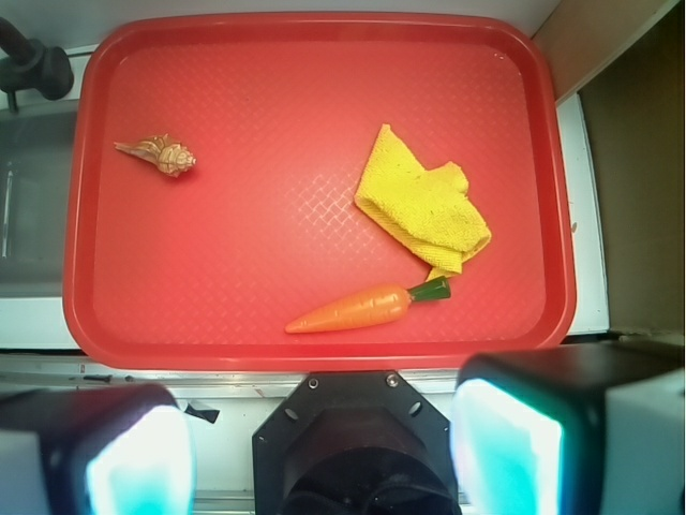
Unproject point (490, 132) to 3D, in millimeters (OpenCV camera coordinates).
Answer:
(143, -113, 300)

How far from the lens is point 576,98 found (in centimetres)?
30.7

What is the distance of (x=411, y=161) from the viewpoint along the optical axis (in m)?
0.27

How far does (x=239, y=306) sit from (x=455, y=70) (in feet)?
0.91

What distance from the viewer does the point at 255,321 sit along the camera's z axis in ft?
0.93

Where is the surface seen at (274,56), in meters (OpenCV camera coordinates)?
(-0.045, -0.181, 0.303)

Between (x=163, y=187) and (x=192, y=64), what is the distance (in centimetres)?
11.3

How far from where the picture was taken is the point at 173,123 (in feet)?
0.98

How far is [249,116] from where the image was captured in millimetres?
298

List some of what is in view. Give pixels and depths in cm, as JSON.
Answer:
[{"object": "tray", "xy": [322, 349], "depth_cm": 27.8}, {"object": "shell", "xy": [161, 157], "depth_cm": 26.7}]

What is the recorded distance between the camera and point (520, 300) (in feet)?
0.95

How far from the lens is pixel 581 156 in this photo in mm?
302

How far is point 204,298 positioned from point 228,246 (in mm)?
47

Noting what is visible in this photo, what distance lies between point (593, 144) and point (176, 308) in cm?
39.1

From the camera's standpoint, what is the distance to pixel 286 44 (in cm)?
30.4
